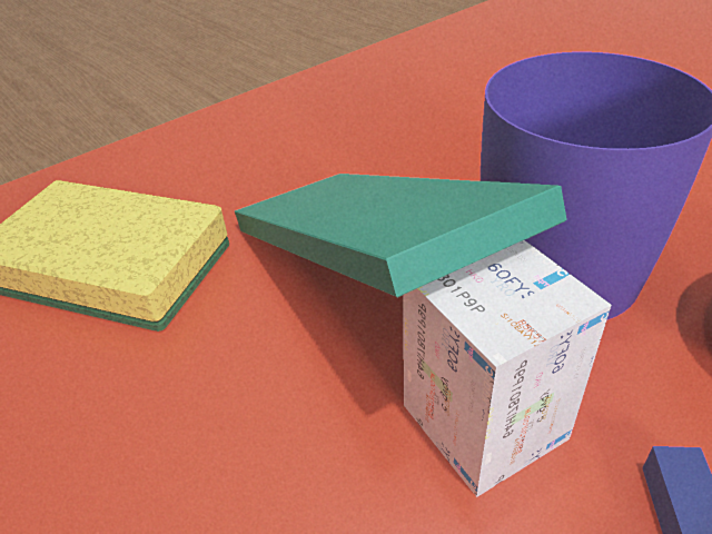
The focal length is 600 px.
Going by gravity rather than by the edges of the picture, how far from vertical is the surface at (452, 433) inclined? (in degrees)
0 deg
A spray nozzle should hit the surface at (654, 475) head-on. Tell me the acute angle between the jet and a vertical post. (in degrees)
90 deg
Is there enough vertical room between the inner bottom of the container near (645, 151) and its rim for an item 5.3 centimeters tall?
Yes
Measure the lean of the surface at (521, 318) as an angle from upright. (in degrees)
90 deg
